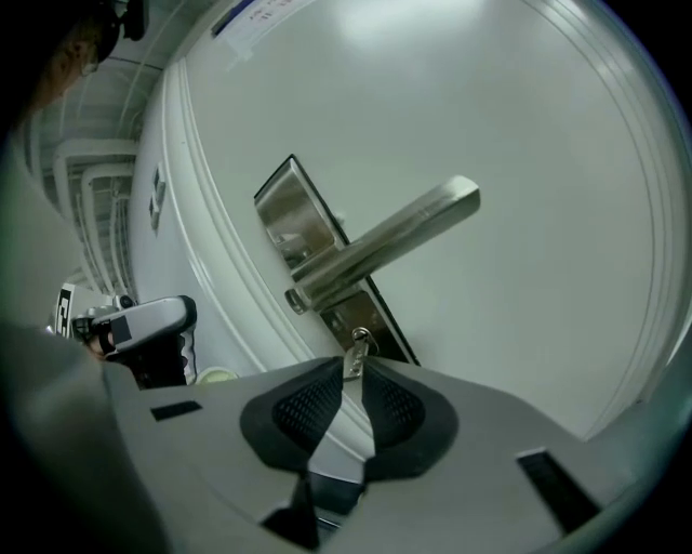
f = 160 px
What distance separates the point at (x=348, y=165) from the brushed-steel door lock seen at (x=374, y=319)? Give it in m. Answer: My estimate is 0.144 metres.
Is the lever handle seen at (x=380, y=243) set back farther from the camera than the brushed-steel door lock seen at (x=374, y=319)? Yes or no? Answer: no
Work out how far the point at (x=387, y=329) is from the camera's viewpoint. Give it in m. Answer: I'd estimate 0.148 metres.
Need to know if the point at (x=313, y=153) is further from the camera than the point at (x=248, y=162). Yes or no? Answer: no
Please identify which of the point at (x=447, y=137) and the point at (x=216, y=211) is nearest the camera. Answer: Pretty sure it's the point at (x=447, y=137).
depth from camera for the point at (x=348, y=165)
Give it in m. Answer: That's 0.129 metres.
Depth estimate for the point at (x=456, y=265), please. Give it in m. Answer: It's 0.124 metres away.
